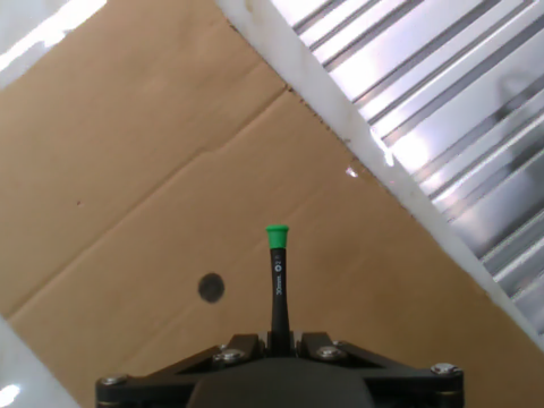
What's the z-distance of the cardboard located at (150, 170) from the camera?
40.8 centimeters
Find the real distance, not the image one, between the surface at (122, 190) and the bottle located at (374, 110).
bottle not visible
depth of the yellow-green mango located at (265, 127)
yellow-green mango not visible
